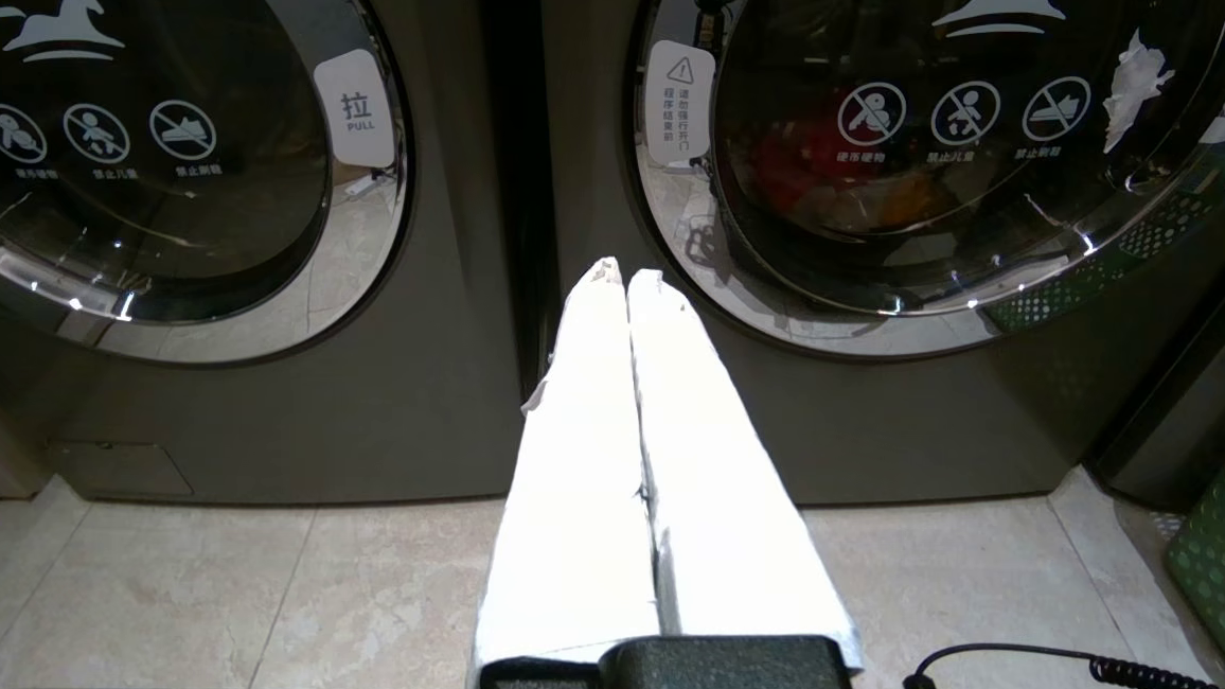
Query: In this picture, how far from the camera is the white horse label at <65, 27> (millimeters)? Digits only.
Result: 568
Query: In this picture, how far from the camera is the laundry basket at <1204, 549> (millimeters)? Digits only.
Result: 781
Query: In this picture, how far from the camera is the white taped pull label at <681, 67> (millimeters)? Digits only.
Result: 559
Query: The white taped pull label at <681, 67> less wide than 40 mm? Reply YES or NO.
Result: NO
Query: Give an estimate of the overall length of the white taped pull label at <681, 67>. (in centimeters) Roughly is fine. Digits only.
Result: 10
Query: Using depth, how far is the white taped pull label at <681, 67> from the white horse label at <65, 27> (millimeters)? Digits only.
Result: 500
